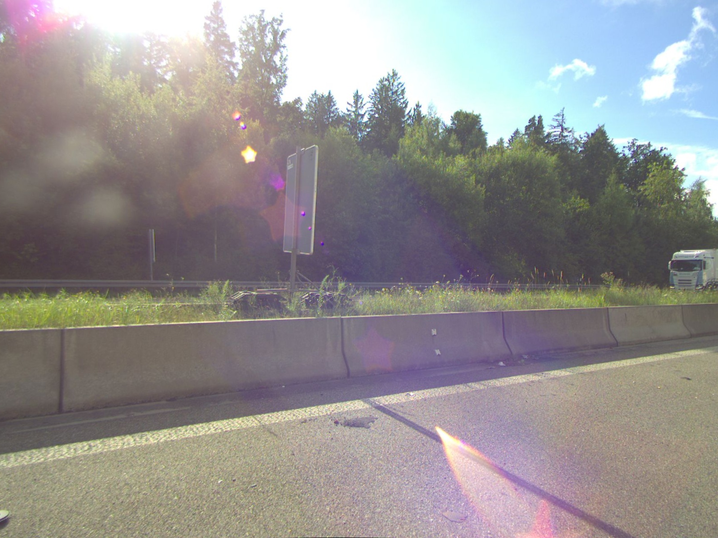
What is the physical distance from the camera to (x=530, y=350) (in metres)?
8.55

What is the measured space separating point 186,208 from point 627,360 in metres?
23.0

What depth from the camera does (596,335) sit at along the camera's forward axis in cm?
989

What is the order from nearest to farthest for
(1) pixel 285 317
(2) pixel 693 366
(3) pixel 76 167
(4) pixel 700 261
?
1. (1) pixel 285 317
2. (2) pixel 693 366
3. (3) pixel 76 167
4. (4) pixel 700 261

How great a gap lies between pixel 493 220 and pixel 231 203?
2483cm

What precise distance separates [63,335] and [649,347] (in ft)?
33.8

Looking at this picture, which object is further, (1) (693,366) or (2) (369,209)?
(2) (369,209)

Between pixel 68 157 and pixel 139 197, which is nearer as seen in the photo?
pixel 139 197

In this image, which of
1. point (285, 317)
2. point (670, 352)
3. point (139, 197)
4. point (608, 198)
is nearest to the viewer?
point (285, 317)

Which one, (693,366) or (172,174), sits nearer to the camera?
(693,366)

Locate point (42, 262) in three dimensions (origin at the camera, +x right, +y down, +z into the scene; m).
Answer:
(-16.76, -0.34, 22.79)

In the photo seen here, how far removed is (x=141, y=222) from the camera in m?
25.9

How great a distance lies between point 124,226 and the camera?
27.0 m

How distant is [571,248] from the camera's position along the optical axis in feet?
161

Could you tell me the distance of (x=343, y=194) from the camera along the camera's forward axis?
1190 inches

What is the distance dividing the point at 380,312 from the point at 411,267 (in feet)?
93.9

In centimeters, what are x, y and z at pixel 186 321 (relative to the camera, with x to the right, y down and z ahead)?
(-210, 61, 528)

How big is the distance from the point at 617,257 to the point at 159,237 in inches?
1873

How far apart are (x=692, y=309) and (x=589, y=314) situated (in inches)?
195

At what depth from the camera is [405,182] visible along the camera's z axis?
114 feet

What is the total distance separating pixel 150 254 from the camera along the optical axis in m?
22.2

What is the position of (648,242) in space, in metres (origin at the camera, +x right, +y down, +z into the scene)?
(34.88, -3.07, 54.64)

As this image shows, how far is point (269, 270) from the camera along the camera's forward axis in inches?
1120
